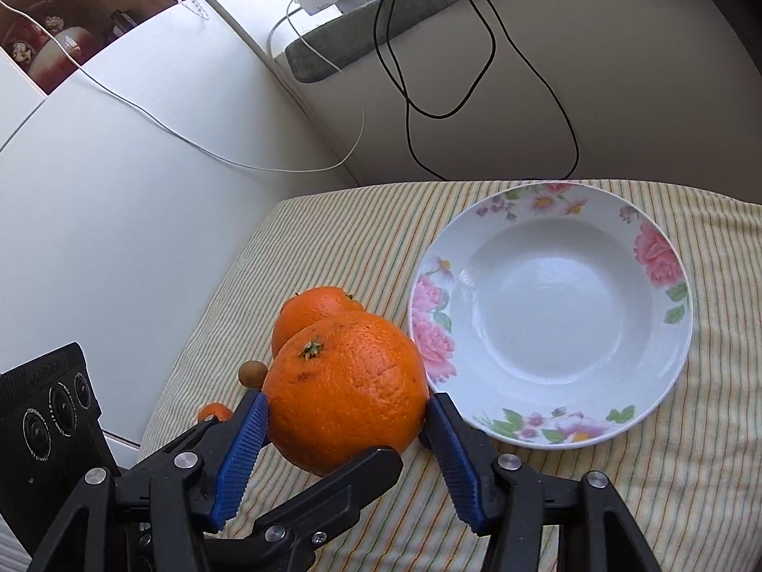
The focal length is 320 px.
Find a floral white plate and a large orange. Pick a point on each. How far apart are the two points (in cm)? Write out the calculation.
Floral white plate: at (550, 304), depth ≈ 16.9 cm
Large orange: at (346, 385), depth ≈ 10.1 cm
Offset across the image ≈ 12.9 cm
Depth offset = 16.9 − 10.1 = 6.8 cm
Distance = √(offset across the image² + depth offset²) = √(12.9² + 6.8²) = 14.6 cm
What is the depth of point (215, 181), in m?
0.411
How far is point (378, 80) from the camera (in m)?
0.374
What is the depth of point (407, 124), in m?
0.425
